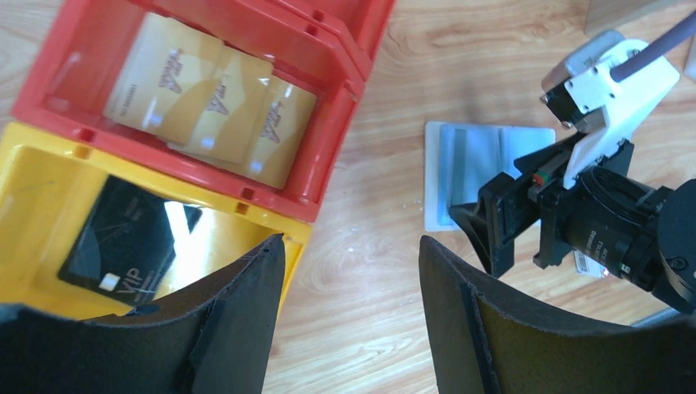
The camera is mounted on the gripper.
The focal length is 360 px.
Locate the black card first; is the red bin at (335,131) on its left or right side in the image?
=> right
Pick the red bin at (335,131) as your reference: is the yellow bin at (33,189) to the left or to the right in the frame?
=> left
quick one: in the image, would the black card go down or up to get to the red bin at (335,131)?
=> up
